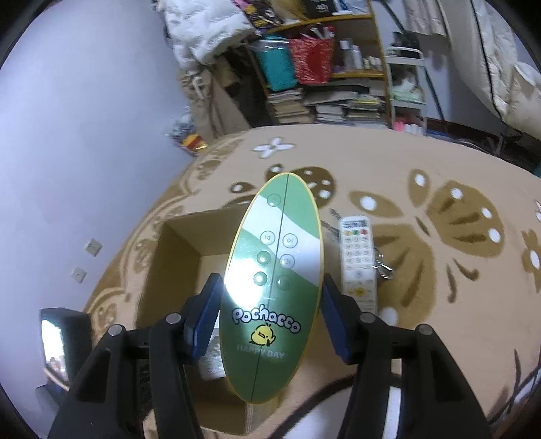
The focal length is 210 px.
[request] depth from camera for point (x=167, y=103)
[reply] 107.0 centimeters
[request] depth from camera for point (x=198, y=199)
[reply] 45.6 centimeters
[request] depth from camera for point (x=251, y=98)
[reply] 115.0 centimeters
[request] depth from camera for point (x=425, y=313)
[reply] 18.8 centimeters
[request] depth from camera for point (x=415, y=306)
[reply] 20.0 centimeters
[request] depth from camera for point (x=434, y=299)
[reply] 19.2 centimeters
